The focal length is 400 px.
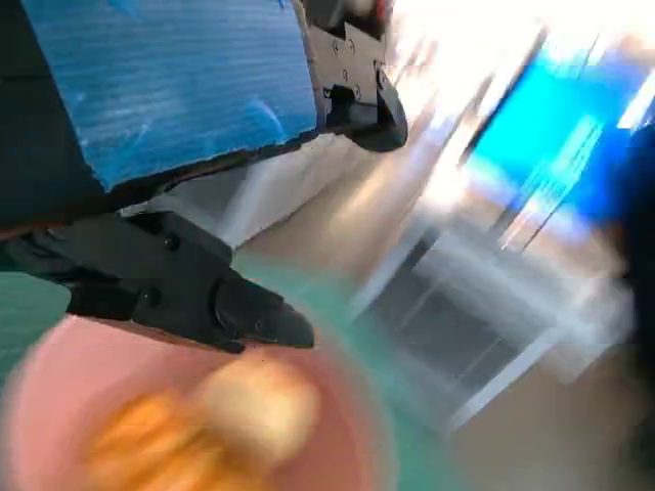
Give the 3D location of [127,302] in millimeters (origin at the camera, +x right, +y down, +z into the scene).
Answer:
(-38, 10, 77)

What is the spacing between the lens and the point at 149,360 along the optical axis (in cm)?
24.4

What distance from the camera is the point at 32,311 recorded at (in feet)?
1.006

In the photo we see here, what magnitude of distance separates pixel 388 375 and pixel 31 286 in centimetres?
36.4

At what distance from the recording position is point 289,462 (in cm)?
24.2

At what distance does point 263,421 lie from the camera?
245 millimetres

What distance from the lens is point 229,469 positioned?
226 mm

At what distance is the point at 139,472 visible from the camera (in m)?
0.198

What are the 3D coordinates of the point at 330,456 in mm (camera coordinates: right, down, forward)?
(2, 123, 234)

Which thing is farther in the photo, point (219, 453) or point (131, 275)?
point (219, 453)

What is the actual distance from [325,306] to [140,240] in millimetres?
452

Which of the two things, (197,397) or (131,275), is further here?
(197,397)

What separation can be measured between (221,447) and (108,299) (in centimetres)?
19.0

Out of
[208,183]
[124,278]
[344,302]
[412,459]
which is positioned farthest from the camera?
[208,183]

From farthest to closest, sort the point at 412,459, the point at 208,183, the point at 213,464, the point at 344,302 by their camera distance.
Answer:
the point at 208,183 → the point at 344,302 → the point at 412,459 → the point at 213,464

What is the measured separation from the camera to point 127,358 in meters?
0.233

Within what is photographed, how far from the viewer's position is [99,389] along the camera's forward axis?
0.702ft

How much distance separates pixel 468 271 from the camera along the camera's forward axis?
1.054 meters

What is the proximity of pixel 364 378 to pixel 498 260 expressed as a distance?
28.15 inches

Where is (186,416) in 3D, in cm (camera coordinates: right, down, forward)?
(-8.2, 10.0, 23.6)

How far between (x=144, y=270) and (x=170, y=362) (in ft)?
0.643

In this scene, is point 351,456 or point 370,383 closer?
point 351,456

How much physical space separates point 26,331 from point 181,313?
0.935 feet
